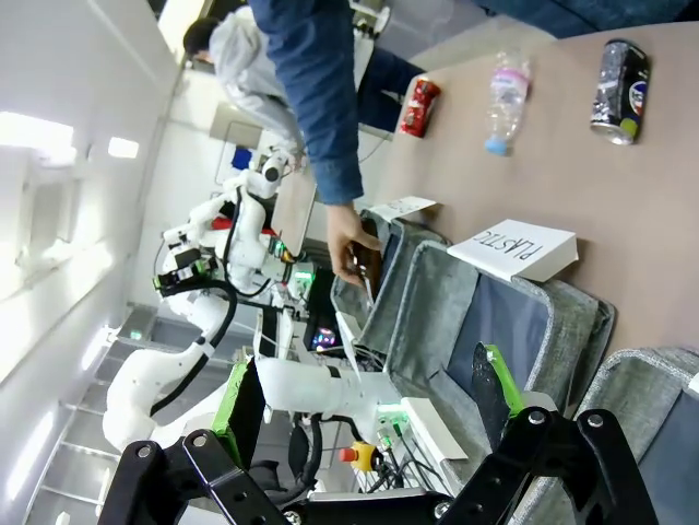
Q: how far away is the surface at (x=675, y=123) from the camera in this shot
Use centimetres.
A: 28.6
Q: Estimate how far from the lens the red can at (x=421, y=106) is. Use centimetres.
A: 78.2
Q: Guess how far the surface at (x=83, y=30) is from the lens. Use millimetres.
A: 2086
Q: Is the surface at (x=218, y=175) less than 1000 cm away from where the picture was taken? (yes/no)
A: Yes.
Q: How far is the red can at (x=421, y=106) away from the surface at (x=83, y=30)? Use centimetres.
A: 292.5
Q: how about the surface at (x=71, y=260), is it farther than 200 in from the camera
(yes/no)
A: No.
